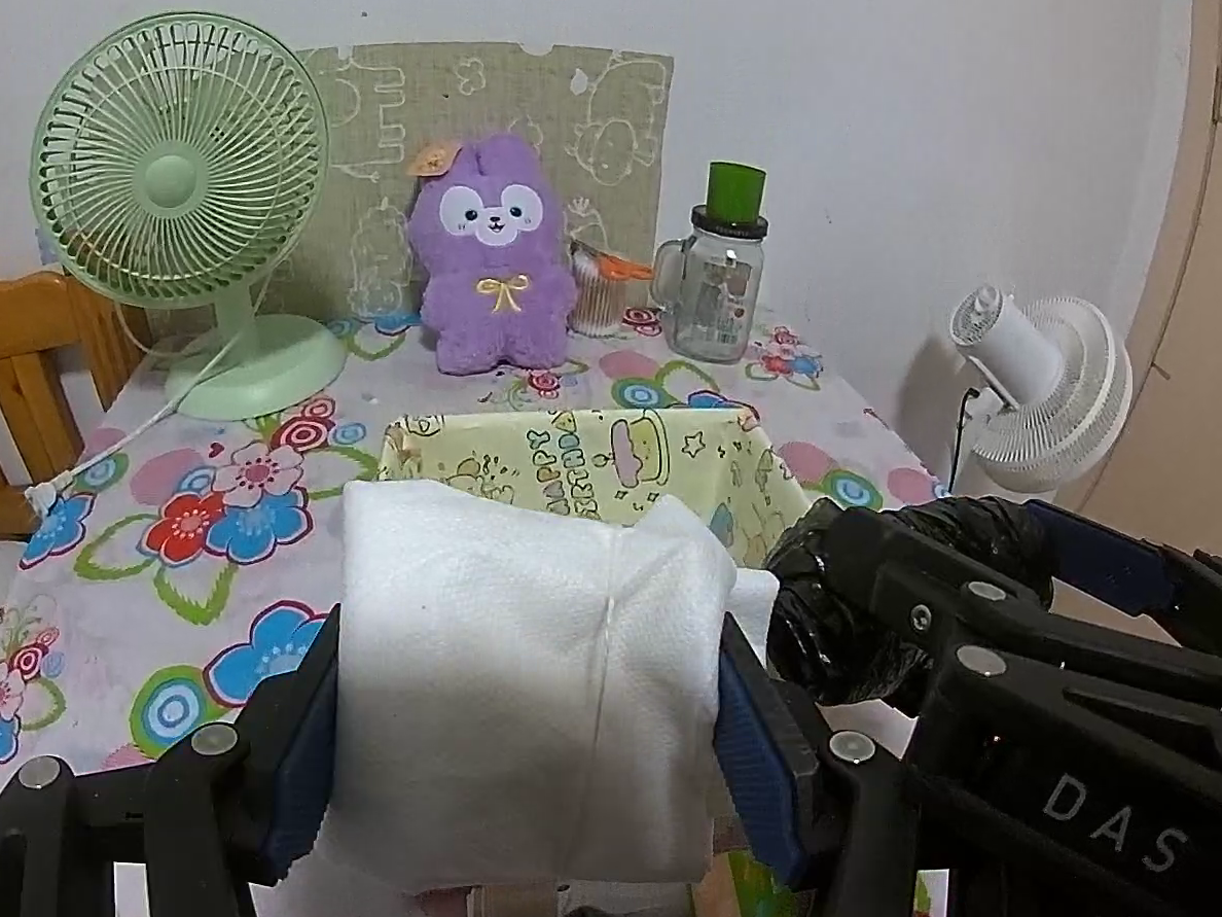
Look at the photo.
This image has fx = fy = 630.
Starting at the green fan at (180,148) in the picture, which direction, right or left, leads horizontally to the purple plush toy at (482,227)? Return JSON. Answer: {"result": "right"}
Making a two-panel strip of the green fan at (180,148) and the purple plush toy at (482,227) arranged as they are in the photo, which panel goes on the left, the green fan at (180,148) or the purple plush toy at (482,227)? Return JSON. Answer: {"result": "the green fan"}
Pulled directly away from the camera, would the green fan at (180,148) lead the way ahead of the purple plush toy at (482,227)? Return JSON. Answer: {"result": "no"}
If the camera faces along -z, as in OpenGL, which would have the smaller z coordinate, the green fan at (180,148) or the green lid at (734,186)? Return JSON. Answer: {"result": "the green lid"}
